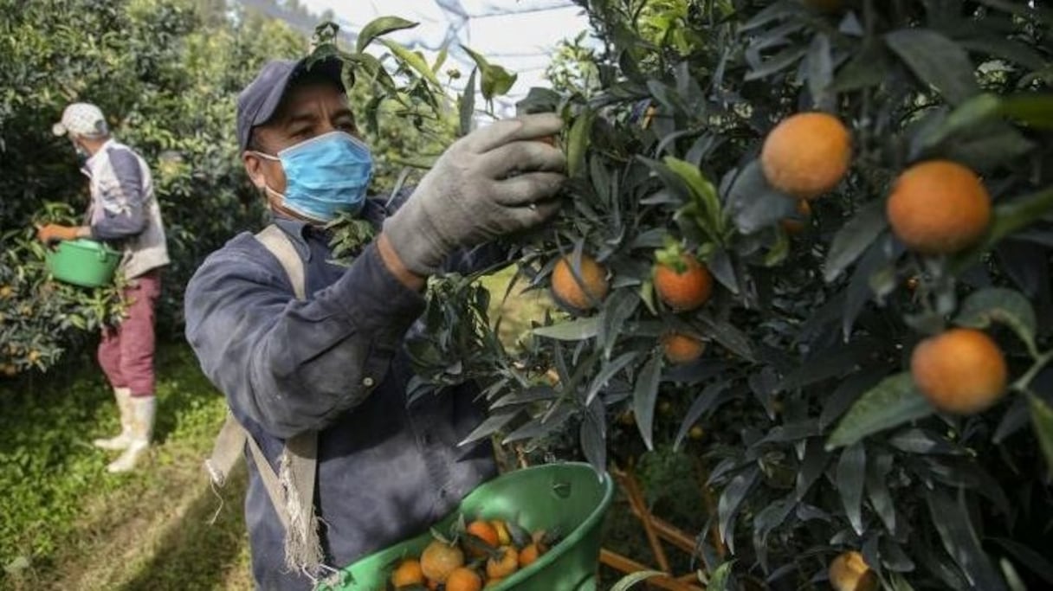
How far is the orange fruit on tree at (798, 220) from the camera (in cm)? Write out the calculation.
Endpoints: (809, 204), (787, 232)
Real size ≈ 3.1 cm
Size in the image = √((809 − 787)² + (232 − 204)²) = 36 px
Focal length ≈ 890 px
Distance = focal length × real size ÷ size in the image = 890 × 3.1 ÷ 36 = 76.6 cm
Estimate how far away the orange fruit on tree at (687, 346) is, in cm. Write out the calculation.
Endpoints: (663, 348), (705, 348)
Real size ≈ 3.8 cm
Size in the image = 705 − 663 = 42 px
Distance = focal length × real size ÷ size in the image = 890 × 3.8 ÷ 42 = 80.5 cm
